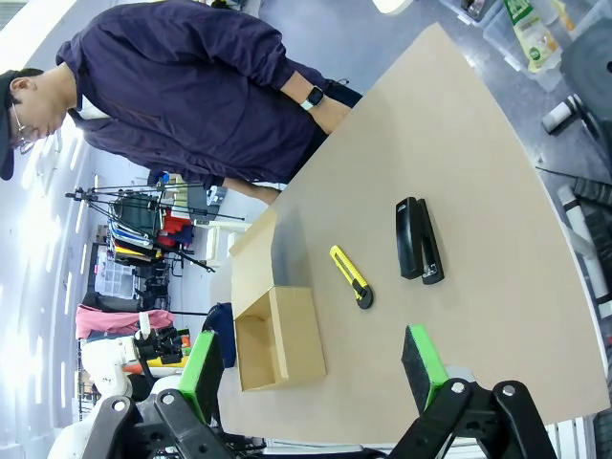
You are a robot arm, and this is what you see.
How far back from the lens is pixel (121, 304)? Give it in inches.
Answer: around 84.4 inches
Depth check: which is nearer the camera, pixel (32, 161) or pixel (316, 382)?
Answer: pixel (316, 382)
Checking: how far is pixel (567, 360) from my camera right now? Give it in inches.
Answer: around 10.6 inches
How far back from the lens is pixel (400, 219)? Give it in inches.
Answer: around 18.1 inches
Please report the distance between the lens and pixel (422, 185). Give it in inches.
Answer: around 19.0 inches
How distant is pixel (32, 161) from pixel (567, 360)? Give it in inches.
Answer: around 209.5 inches
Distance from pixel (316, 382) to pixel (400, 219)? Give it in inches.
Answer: around 15.2 inches
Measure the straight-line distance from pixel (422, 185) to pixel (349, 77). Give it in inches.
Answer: around 74.4 inches
